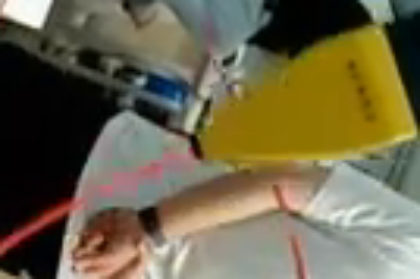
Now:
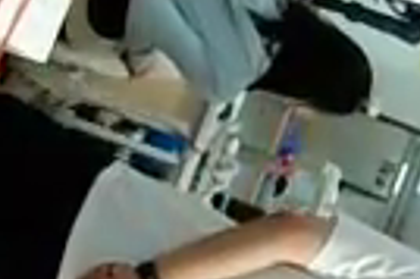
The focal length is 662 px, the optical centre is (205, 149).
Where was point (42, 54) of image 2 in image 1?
[38, 17]
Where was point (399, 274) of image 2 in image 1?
[394, 224]
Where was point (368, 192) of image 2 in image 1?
hidden
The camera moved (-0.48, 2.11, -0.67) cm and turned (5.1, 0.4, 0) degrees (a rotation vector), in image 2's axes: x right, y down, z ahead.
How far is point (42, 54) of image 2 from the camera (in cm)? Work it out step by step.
In image 1: (38, 17)
Lens distortion: too large to triangulate
Depth by eye ≈ 54.2 cm
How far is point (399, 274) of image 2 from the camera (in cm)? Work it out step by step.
In image 1: (394, 224)
Lens distortion: too large to triangulate
Depth by eye ≈ 108.6 cm
